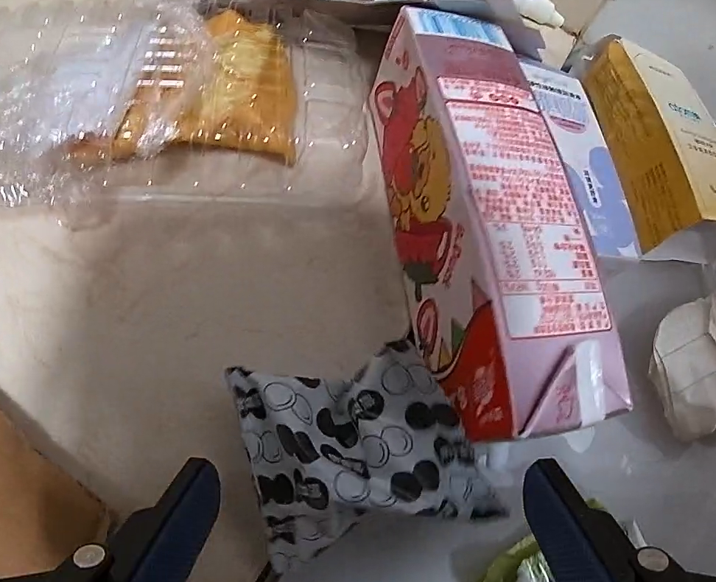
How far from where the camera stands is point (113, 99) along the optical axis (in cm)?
12.5

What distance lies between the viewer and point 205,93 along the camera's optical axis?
132 mm

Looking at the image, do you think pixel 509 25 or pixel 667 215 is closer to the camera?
pixel 509 25

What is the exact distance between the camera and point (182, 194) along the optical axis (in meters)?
0.150

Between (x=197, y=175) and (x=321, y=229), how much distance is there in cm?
4.9

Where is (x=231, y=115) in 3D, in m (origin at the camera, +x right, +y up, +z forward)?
(-0.040, 0.057, 0.135)

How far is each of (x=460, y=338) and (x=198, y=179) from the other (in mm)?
107

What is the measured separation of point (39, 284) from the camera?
0.130 m

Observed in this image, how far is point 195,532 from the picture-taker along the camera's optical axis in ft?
0.287

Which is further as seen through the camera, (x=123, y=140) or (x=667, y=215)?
(x=667, y=215)

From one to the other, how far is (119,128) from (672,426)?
8.73 inches

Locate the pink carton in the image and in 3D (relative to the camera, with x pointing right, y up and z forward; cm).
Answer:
(487, 230), at (2.9, 1.4, 10.1)

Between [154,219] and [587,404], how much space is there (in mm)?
142

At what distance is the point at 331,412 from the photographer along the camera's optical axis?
12.6 centimetres

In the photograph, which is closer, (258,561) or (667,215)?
(258,561)

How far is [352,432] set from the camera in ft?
0.402

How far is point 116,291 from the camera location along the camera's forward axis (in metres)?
0.134

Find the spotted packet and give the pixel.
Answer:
[354,444]

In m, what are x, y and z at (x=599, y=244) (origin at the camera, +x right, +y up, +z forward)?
(0.077, 0.017, 0.130)
